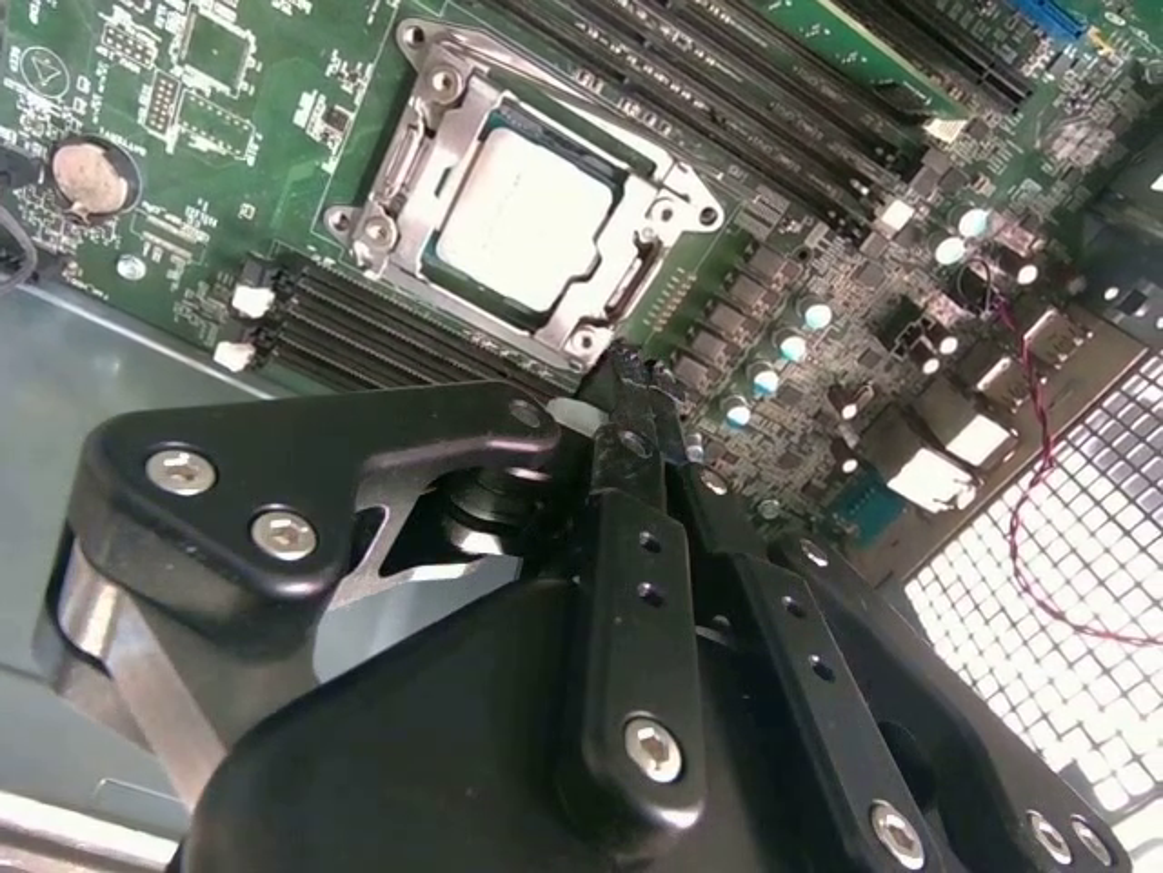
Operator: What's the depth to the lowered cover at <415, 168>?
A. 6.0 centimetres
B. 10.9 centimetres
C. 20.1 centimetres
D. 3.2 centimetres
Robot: C
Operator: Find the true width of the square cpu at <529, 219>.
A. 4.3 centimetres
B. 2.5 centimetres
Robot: A
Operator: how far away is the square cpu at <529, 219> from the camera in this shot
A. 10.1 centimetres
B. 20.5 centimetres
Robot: B
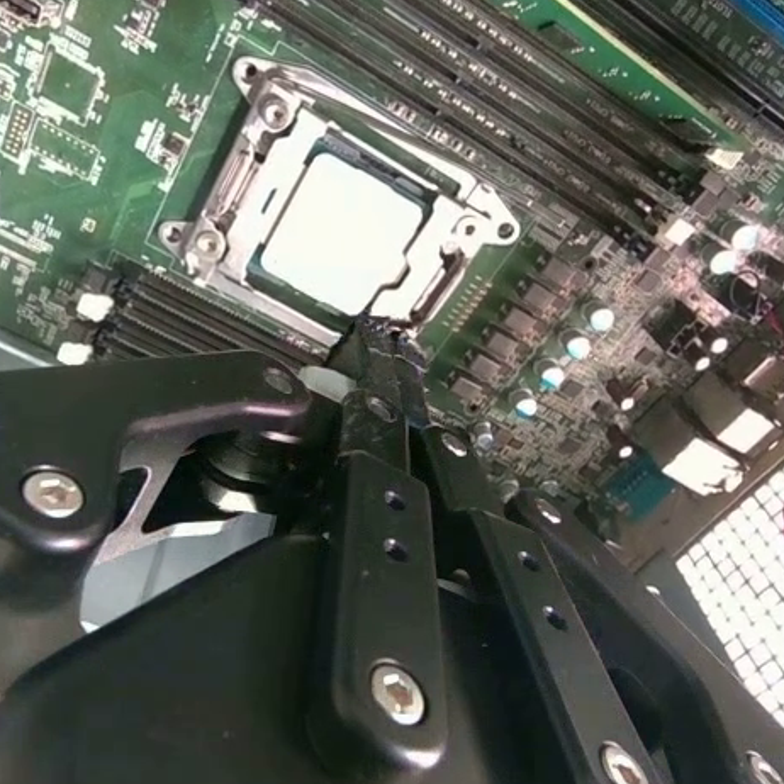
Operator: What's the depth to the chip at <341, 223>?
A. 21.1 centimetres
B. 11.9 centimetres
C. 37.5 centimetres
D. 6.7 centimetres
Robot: A
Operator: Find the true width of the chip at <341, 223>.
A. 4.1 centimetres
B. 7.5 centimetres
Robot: A
